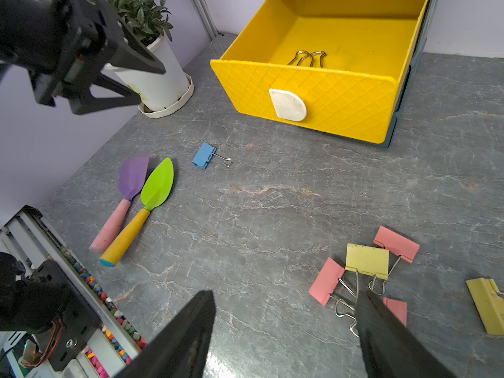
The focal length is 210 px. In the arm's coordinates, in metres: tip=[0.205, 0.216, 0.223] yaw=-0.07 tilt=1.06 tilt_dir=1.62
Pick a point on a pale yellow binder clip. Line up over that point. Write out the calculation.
Pale yellow binder clip: at (492, 307)
Spot straight below the gripper: (319, 325)
Error right in the image ~ 0.187 m
Error up in the image ~ 0.014 m
Image right, in the arm's axes = (cos(yaw), sin(yaw)) = (cos(-0.07), sin(-0.07)) = (0.998, -0.070)
Image up, in the arm's axes = (-sin(yaw), cos(yaw)) = (0.070, 0.998)
Move = error right * image right + error up * image up = 0.187 * (0.998, -0.070) + 0.014 * (0.070, 0.998) = (0.188, 0.001) m
Goal = tip + move = (0.205, 0.216) + (0.188, 0.001) = (0.393, 0.217) m
Distance to move = sqrt(0.188**2 + 0.001**2) = 0.188 m
Lined up before the move (within 0.02 m)? 0.188 >= 0.02, so no
